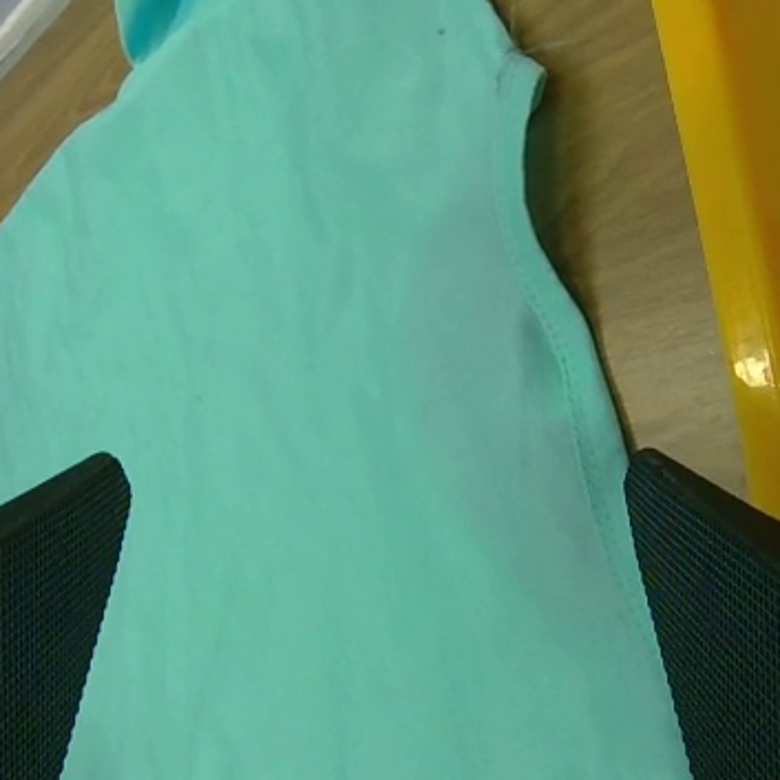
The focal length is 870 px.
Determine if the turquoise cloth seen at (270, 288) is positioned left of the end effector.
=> Yes
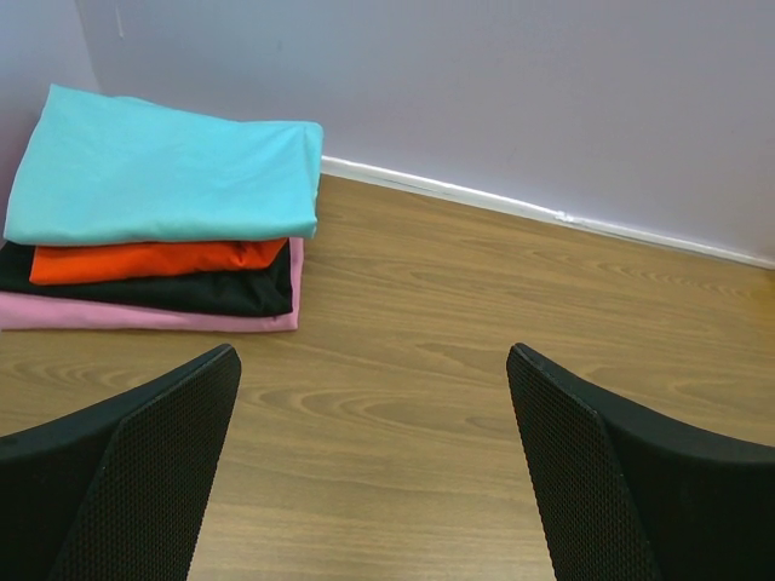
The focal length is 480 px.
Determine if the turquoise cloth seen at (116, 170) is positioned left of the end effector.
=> Yes
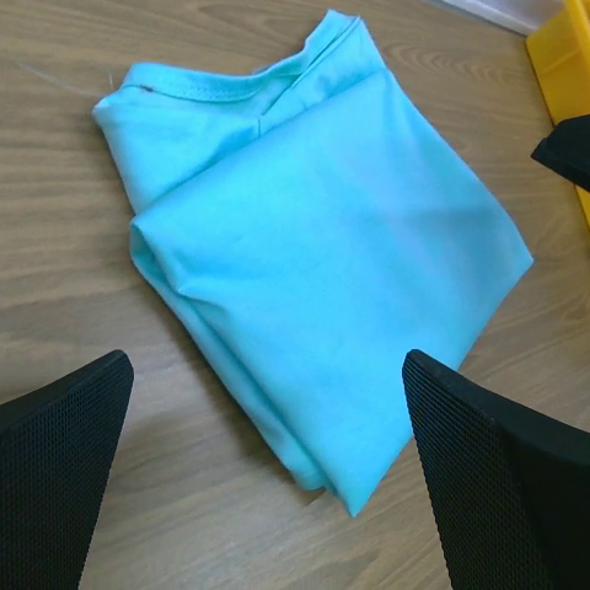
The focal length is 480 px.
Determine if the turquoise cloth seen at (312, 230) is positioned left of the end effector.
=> No
